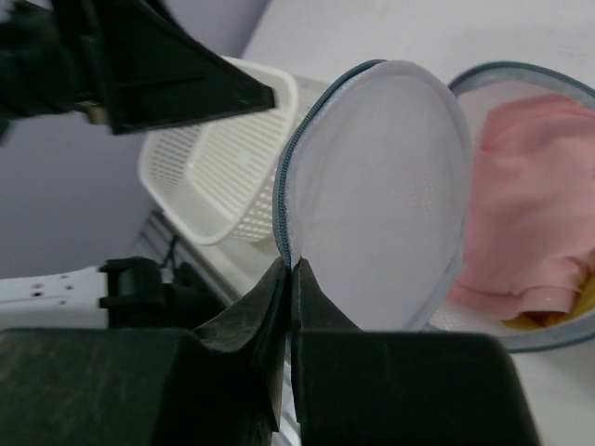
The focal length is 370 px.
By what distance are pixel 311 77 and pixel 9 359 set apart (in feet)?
1.84

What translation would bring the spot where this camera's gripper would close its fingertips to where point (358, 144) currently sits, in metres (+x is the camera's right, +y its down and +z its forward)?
(0.030, -0.053, 0.017)

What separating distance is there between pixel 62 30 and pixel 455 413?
0.24 meters

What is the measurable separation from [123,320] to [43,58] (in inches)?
12.06

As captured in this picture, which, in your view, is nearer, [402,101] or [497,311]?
[402,101]

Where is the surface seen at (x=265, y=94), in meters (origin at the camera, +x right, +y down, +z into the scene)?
(-0.023, -0.074, 0.212)

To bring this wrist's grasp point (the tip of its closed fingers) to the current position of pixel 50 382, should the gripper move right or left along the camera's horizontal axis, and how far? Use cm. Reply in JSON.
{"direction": "left", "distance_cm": 1.7}

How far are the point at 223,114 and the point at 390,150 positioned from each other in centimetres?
9.8

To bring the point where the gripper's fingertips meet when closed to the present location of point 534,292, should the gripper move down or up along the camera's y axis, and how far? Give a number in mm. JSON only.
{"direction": "down", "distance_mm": 28}

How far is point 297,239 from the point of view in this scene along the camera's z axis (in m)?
0.14

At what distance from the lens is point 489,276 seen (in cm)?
25.3

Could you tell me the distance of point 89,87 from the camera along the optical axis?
0.20 metres

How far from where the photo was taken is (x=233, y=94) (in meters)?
0.21

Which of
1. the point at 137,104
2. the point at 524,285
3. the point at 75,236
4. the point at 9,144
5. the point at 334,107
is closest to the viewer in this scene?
the point at 334,107

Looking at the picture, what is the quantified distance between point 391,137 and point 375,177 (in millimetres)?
22

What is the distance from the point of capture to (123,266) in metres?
0.45

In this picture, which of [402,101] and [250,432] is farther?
[402,101]

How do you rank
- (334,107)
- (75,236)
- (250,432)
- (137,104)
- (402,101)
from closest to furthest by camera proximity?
(250,432) → (334,107) → (402,101) → (137,104) → (75,236)

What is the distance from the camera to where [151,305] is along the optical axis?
43.4 centimetres

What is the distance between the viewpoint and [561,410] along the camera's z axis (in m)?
0.26

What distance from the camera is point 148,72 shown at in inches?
7.86

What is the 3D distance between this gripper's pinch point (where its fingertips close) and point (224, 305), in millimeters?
395

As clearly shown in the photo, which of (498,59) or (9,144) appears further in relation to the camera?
(9,144)

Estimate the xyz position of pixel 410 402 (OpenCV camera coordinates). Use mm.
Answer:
(9, 15, 30)

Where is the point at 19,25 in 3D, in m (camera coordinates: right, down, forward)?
(-0.159, -0.109, 0.202)

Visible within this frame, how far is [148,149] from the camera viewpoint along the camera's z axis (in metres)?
0.65

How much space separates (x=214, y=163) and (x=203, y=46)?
0.46 meters
